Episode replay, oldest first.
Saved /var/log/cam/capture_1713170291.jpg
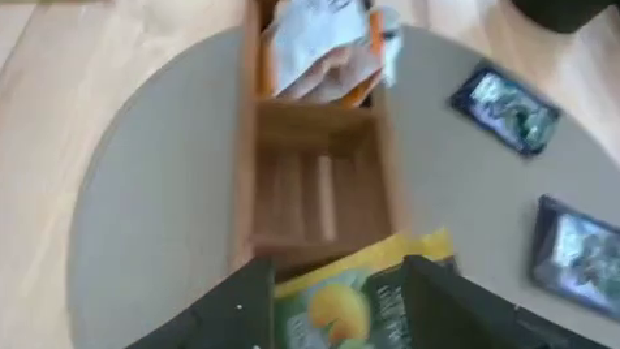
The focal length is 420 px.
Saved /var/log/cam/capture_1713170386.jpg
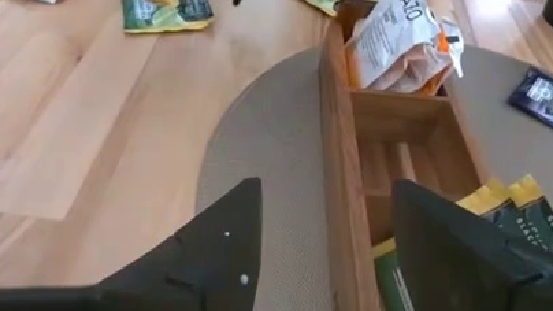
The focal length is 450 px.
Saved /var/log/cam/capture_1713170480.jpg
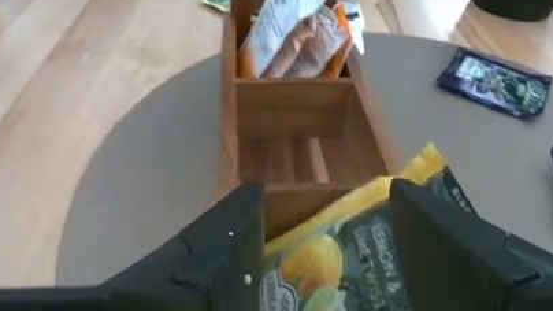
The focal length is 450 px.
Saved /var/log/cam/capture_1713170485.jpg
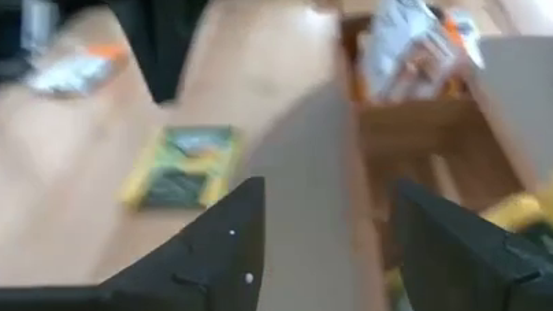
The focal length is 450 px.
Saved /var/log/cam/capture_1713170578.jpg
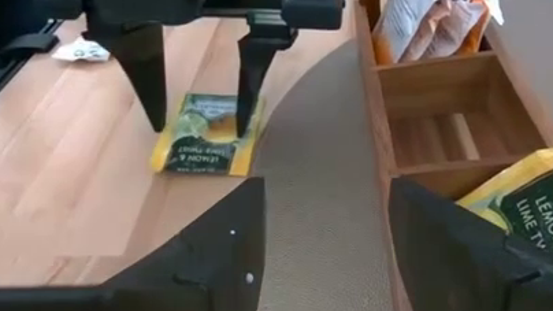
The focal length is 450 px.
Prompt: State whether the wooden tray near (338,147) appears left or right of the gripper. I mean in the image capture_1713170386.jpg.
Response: right

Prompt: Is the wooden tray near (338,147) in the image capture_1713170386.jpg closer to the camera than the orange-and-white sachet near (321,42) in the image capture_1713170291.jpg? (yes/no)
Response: no

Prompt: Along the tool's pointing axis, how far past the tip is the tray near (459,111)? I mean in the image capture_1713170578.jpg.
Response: 6.1 inches

